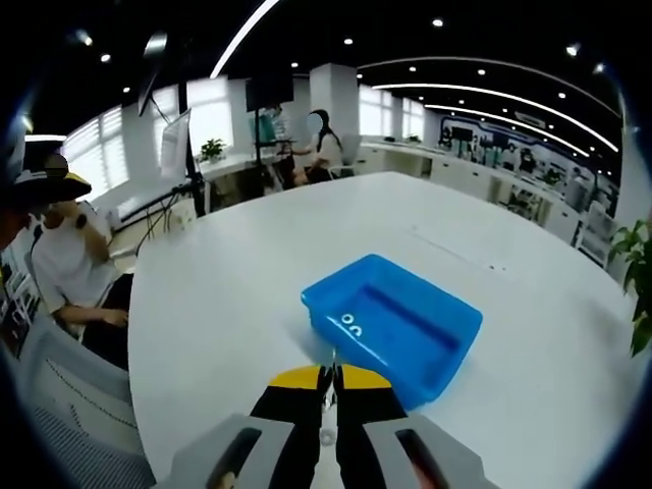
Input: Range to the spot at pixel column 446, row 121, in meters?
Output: 4.762 meters
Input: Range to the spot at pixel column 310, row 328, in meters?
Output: 0.246 meters
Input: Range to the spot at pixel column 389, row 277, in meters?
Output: 0.265 meters
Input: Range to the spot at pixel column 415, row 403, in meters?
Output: 0.146 meters
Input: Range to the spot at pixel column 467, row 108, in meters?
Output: 4.030 meters
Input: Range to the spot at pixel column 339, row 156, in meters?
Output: 1.990 meters
